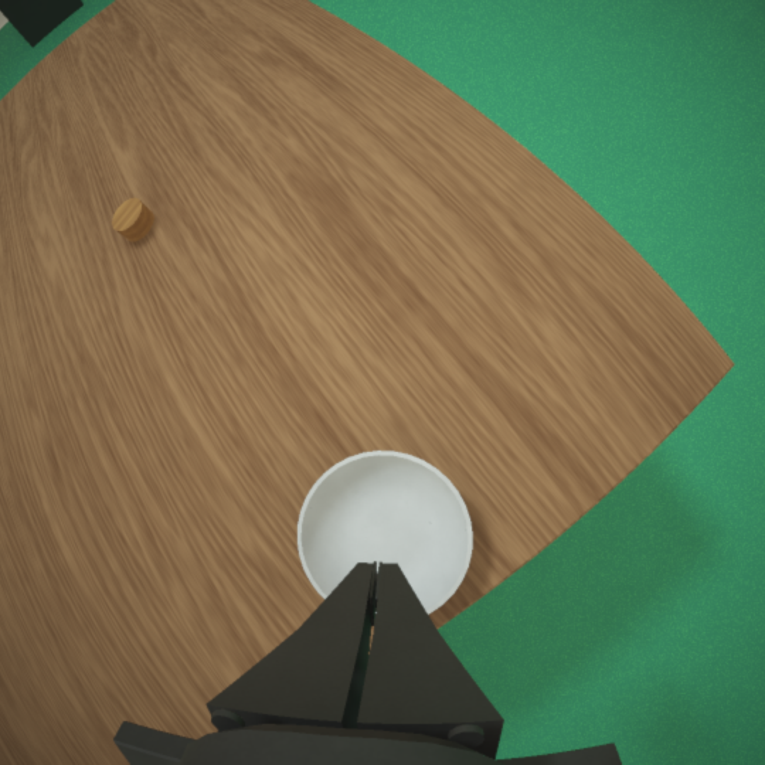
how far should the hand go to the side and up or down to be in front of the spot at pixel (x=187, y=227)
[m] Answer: 0.220 metres left, 0.132 metres up
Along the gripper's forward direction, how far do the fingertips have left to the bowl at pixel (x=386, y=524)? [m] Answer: 0.196 metres
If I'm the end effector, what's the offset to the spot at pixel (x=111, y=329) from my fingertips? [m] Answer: 0.297 metres left, 0.035 metres up, 0.303 metres forward
